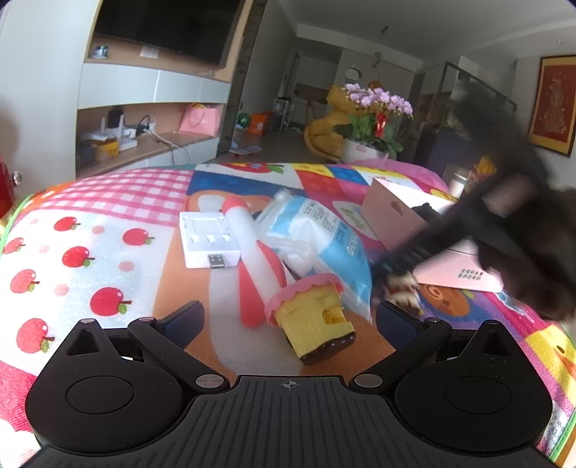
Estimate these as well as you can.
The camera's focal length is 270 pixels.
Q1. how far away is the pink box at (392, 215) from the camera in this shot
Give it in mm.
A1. It's about 335 millimetres away.

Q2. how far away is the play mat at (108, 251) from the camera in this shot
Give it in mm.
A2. It's about 198 millimetres away.

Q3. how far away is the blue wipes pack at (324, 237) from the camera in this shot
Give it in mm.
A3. It's about 209 millimetres away.

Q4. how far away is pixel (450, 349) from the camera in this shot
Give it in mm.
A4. It's about 80 millimetres away.

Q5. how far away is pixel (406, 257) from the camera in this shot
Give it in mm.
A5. It's about 172 millimetres away.

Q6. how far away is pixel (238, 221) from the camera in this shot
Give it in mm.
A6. It's about 259 millimetres away.

